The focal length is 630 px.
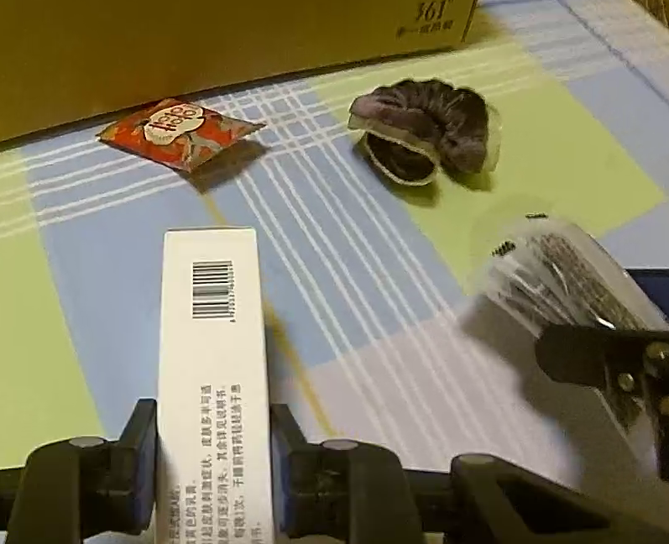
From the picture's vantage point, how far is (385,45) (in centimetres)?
32.0

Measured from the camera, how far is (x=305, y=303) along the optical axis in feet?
0.78

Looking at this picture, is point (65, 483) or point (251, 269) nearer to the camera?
point (65, 483)

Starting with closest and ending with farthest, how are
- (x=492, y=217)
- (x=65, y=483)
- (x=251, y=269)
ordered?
(x=65, y=483)
(x=251, y=269)
(x=492, y=217)

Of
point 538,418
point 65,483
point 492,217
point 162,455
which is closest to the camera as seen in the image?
point 65,483

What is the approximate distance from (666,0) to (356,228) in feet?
2.57

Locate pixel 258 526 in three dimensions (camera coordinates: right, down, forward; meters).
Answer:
(-0.015, 0.055, 0.128)

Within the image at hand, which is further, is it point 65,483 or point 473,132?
point 473,132

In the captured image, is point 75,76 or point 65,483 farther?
point 75,76

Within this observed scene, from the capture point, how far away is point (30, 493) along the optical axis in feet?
0.26

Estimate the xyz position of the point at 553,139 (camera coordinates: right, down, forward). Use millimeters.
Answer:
(119, -69, 317)

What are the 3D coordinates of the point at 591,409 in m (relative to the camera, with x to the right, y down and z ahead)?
(0.104, 0.054, 0.232)

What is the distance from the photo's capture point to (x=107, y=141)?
0.27 meters

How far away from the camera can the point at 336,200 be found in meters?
0.27

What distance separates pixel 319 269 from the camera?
249mm

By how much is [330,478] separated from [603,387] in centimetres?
10.7

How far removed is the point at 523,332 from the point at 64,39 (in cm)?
22.3

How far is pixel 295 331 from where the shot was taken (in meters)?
0.23

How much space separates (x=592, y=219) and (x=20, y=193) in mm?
267

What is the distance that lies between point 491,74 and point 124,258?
9.06 inches

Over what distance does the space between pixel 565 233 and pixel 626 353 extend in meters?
0.06

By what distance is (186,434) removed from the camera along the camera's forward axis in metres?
0.14

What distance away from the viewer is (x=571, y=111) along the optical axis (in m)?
0.34
